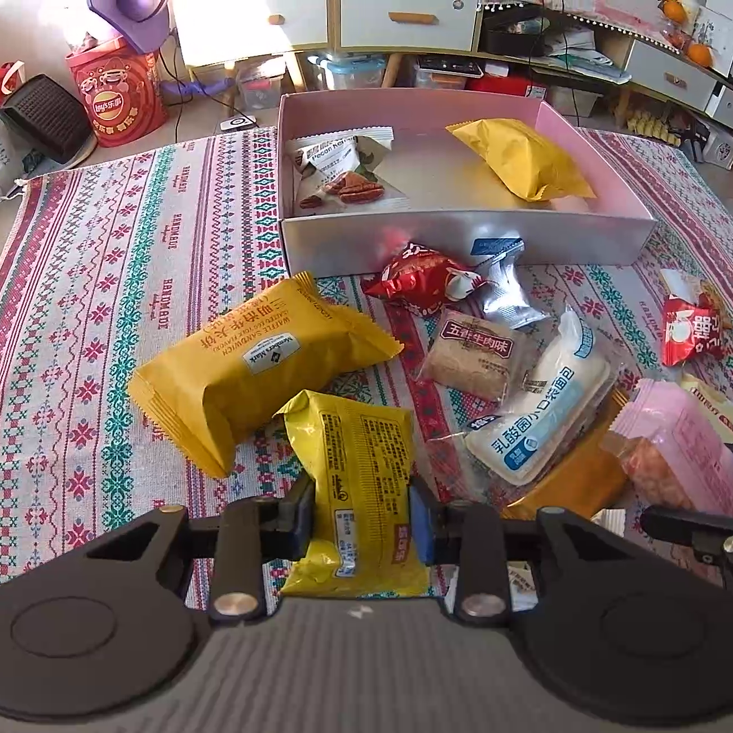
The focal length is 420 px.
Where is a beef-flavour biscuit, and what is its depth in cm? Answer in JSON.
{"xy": [472, 354], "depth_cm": 19.5}
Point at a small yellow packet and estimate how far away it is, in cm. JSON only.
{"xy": [357, 497], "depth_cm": 13.3}
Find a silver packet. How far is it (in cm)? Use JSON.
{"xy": [503, 285], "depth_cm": 21.6}
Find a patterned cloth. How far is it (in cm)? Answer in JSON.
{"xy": [91, 315], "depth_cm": 22.9}
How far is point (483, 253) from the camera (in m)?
0.237
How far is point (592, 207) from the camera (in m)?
0.287
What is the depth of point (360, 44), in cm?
82.7
